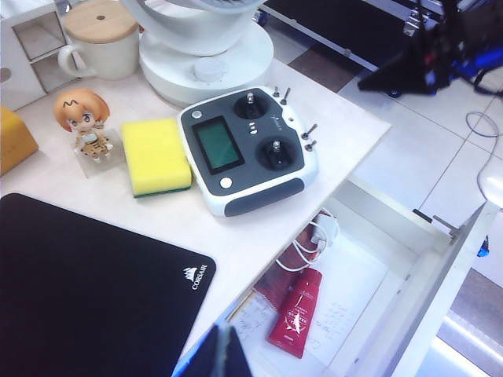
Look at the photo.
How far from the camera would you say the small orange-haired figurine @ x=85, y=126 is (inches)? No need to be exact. 16 inches.
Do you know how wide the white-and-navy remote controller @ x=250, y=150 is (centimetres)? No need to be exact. 15 centimetres.
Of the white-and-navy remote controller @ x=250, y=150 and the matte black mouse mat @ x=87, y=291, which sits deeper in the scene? The white-and-navy remote controller.
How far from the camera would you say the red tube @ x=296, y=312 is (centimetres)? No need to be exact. 52 centimetres.
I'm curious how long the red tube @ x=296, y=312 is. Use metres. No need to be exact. 0.12 metres.
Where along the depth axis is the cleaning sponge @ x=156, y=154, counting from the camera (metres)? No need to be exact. 0.44 metres.
